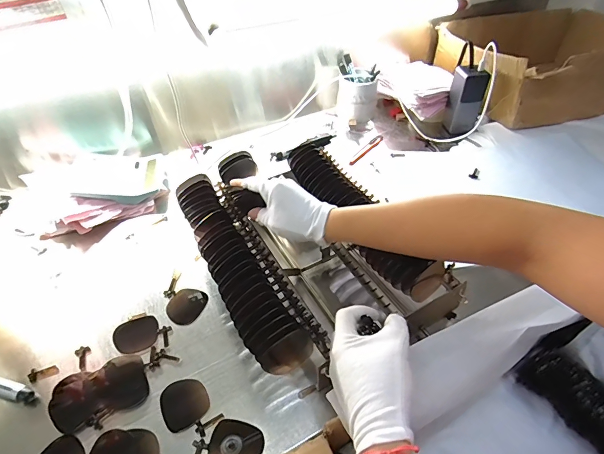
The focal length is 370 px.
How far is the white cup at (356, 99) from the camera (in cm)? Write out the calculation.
Endpoints: (355, 81), (355, 123)
Real span: about 9.5 cm
Apparent span = 123 - 81 = 42 px
Depth = focal length * real span / apparent span = 370 * 9.5 / 42 = 83.7 cm
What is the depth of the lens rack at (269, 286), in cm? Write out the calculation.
Endpoints: (205, 175), (323, 389)
Real span: about 31.7 cm
Apparent span = sqrt((323 - 205)^2 + (389 - 175)^2) = 244 px
Depth = focal length * real span / apparent span = 370 * 31.7 / 244 = 48.1 cm
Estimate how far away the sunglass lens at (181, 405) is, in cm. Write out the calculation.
Endpoints: (185, 378), (185, 430)
Real span: about 5.6 cm
Apparent span = 430 - 378 = 52 px
Depth = focal length * real span / apparent span = 370 * 5.6 / 52 = 39.8 cm
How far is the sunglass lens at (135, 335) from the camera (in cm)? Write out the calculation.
Endpoints: (112, 335), (158, 334)
Real span: about 5.7 cm
Apparent span = sqrt((158 - 112)^2 + (335 - 334)^2) = 46 px
Depth = focal length * real span / apparent span = 370 * 5.7 / 46 = 45.8 cm
